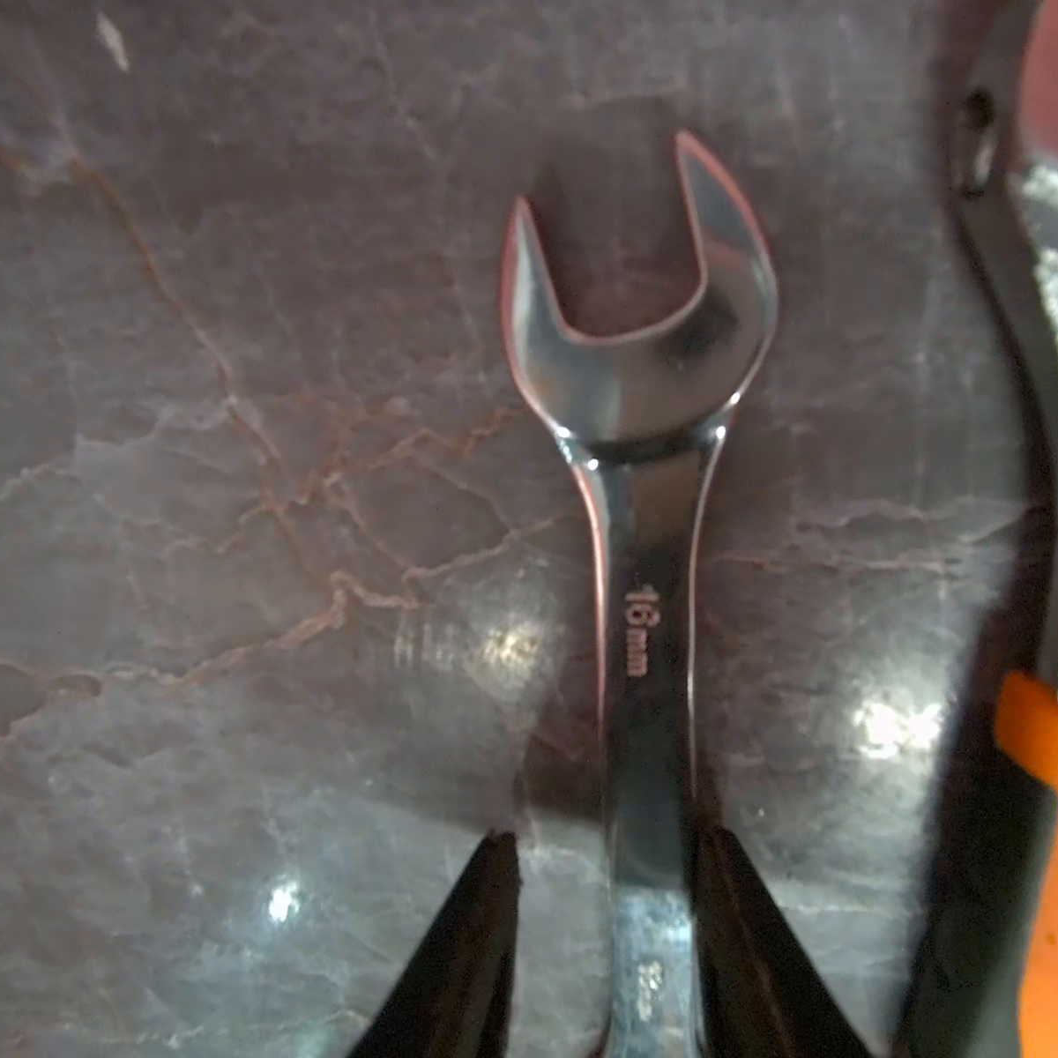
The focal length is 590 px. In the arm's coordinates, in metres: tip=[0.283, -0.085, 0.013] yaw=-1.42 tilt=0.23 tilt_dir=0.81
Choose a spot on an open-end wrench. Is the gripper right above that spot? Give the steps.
Open-end wrench: pixel (647, 367)
Where the gripper would land: (607, 860)
Error right in the picture: about 0.005 m
Error up in the picture: about 0.072 m
Picture right, in the arm's axes = (cos(yaw), sin(yaw)) = (cos(-1.42), sin(-1.42)) = (0.150, -0.989)
Picture up, in the arm's axes = (-sin(yaw), cos(yaw)) = (0.989, 0.150)
Move = error right * picture right + error up * picture up = 0.005 * (0.150, -0.989) + 0.072 * (0.989, 0.150) = (0.072, 0.006) m
Goal = tip + move = (0.283, -0.085) + (0.072, 0.006) = (0.355, -0.079) m
Length of the move = sqrt(0.072^2 + 0.006^2) = 0.072 m
Lined up (within 0.02 m)? 0.072 >= 0.02, so no
